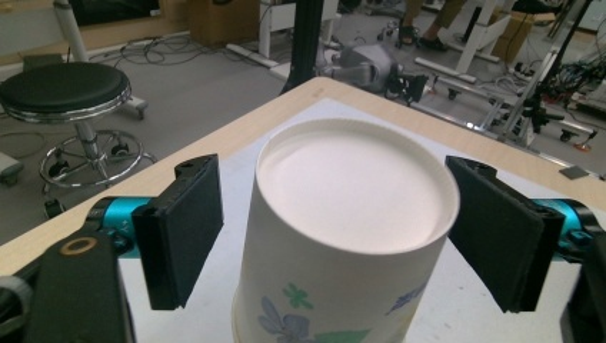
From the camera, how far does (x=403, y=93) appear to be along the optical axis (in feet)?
5.91

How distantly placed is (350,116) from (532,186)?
262 millimetres

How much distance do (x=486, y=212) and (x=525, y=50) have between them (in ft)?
11.30

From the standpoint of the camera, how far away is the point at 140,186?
0.34 metres

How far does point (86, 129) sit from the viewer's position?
0.98 meters

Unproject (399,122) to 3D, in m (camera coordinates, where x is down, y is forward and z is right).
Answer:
(-0.079, 0.511, 0.161)

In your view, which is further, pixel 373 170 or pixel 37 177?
pixel 37 177

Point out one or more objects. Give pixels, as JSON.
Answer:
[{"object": "top paper cup", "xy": [343, 236]}]

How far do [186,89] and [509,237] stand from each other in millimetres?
1862

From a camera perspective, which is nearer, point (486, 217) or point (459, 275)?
point (486, 217)

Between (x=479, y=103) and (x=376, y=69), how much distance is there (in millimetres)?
819

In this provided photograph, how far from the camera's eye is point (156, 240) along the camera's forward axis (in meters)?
0.07

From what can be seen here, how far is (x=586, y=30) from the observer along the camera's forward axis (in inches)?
136.45

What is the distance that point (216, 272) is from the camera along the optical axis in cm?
25.8

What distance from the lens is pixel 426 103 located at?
6.431ft

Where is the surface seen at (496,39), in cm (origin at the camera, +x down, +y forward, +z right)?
(-114.4, 268.1, 170.3)

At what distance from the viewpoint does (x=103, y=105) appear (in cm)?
84.0

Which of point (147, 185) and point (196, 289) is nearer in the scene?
point (196, 289)
